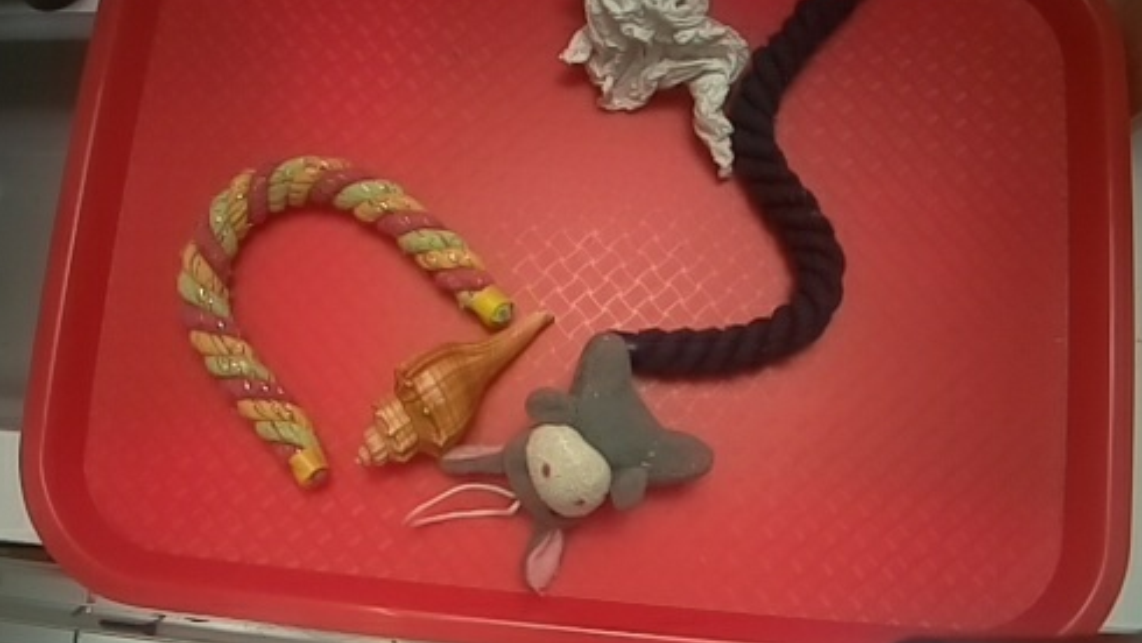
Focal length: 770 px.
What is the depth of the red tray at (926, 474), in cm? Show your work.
Physical size ≈ 41.5 cm
Opposite edges: (58, 219), (1129, 310)
Size in pixels = √((1129 - 58)² + (310 - 219)²) = 1075 px
Distance from the camera = focal length × physical size / size in pixels = 770 × 41.5 / 1075 = 29.7 cm
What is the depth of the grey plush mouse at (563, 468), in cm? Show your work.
Physical size ≈ 6.6 cm
Opposite edges: (502, 514), (647, 407)
Size in pixels = √((647 - 502)² + (514 - 407)²) = 180 px
Distance from the camera = focal length × physical size / size in pixels = 770 × 6.6 / 180 = 28.2 cm
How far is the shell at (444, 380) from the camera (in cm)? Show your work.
Physical size ≈ 2.7 cm
Opposite edges: (415, 357), (475, 404)
Size in pixels = √((475 - 415)² + (404 - 357)²) = 76 px
Distance from the camera = focal length × physical size / size in pixels = 770 × 2.7 / 76 = 27.4 cm
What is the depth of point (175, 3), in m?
0.309
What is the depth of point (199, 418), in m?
0.291
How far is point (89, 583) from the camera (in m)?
0.276
